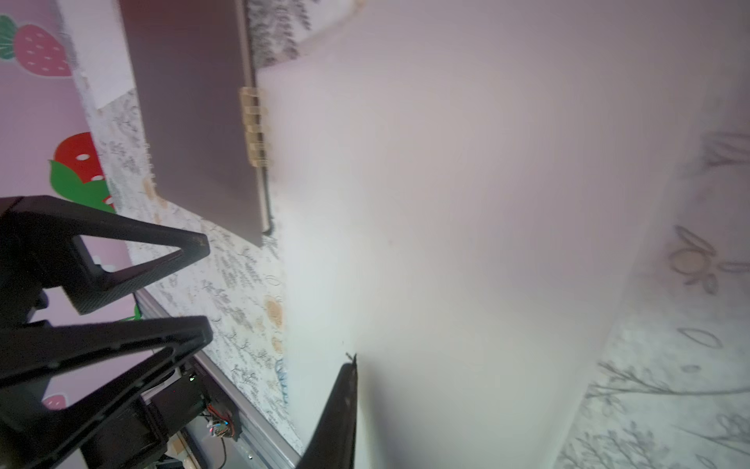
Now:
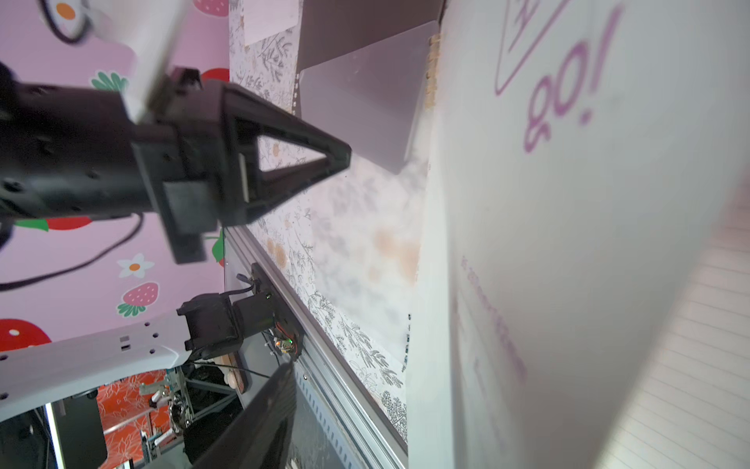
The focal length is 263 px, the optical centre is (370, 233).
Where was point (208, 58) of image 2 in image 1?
[64, 124]
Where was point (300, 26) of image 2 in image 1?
[136, 89]
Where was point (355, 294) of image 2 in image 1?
[268, 367]
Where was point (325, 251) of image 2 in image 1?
[231, 323]
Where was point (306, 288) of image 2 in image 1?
[226, 363]
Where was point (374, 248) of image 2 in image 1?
[270, 318]
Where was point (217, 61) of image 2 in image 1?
[76, 125]
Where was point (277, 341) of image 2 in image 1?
[212, 426]
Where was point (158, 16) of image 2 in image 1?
out of view
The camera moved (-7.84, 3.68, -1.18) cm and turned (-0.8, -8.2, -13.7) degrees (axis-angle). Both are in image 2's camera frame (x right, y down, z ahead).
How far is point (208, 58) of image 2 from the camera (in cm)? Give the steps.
In image 1: (64, 124)
Lens distortion: small, but non-square pixels can throw off triangulation
Depth by eye: about 51.2 cm
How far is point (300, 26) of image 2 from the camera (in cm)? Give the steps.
In image 1: (136, 89)
Lens distortion: small, but non-square pixels can throw off triangulation
Depth by eye: about 31.7 cm
